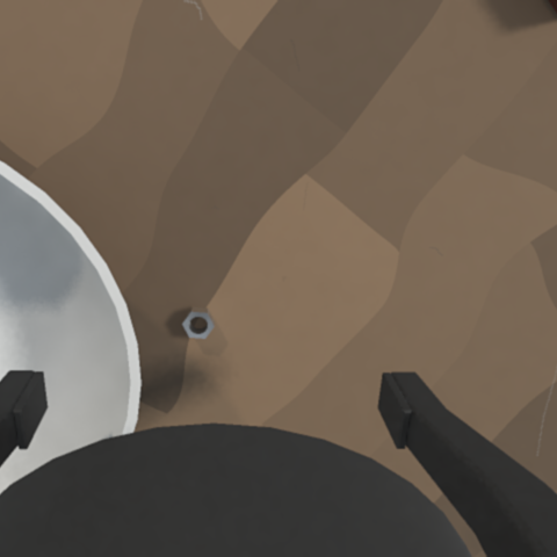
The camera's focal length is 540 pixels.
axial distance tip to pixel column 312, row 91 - 2 inches.
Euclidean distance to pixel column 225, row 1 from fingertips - 5 inches.
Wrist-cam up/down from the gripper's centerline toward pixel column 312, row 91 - Up.
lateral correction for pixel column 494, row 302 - Right by 4 inches.
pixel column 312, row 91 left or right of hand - Right.
